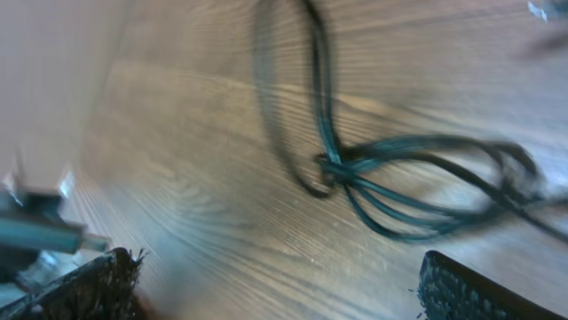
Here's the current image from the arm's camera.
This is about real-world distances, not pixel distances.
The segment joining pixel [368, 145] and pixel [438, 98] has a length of 3 inches.
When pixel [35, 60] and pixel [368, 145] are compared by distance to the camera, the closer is pixel [368, 145].
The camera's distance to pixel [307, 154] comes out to 12 inches.
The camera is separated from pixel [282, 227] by 12 inches.
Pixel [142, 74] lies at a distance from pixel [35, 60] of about 10 inches.
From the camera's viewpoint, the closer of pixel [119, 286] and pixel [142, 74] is pixel [119, 286].
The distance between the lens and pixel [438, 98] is 9 inches.
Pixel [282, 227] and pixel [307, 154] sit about 3 inches from each other.
